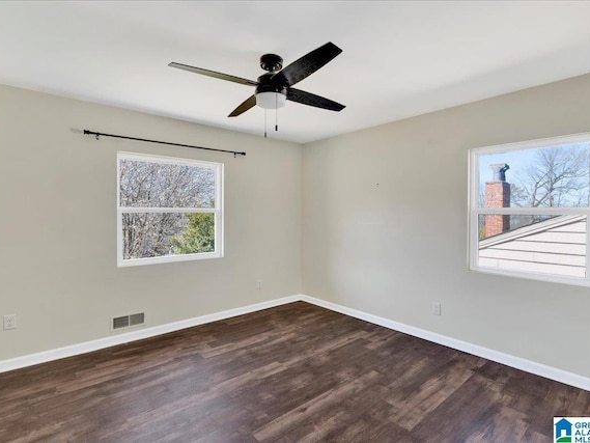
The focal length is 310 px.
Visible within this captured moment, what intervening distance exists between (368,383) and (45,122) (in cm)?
370

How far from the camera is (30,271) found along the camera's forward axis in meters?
2.73

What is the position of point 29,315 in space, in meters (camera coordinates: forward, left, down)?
(2.73, 2.42, 0.86)

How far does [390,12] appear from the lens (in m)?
1.74

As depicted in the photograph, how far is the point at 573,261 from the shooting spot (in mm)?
2604

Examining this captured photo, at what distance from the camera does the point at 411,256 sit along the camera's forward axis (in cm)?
360

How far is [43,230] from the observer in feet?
9.14

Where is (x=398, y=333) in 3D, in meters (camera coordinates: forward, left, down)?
(3.60, -1.21, 1.31)

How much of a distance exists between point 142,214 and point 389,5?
306 cm

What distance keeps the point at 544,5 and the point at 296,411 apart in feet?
9.48

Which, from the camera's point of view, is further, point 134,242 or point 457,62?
point 134,242

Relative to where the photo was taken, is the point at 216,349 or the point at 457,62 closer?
the point at 457,62

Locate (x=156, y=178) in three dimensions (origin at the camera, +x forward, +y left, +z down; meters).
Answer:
(3.54, 1.63, -0.50)

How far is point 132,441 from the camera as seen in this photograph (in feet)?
6.02

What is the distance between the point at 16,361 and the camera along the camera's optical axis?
104 inches

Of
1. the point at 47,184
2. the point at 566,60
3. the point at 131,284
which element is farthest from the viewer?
the point at 131,284

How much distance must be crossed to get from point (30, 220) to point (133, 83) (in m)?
1.56

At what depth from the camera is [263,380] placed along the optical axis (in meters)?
2.54

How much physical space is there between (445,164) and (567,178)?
998 millimetres

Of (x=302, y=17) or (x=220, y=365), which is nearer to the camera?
(x=302, y=17)

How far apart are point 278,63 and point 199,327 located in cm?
304

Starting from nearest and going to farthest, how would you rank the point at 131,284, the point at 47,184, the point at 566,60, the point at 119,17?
the point at 119,17, the point at 566,60, the point at 47,184, the point at 131,284

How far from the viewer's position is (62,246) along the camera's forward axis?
2887 millimetres
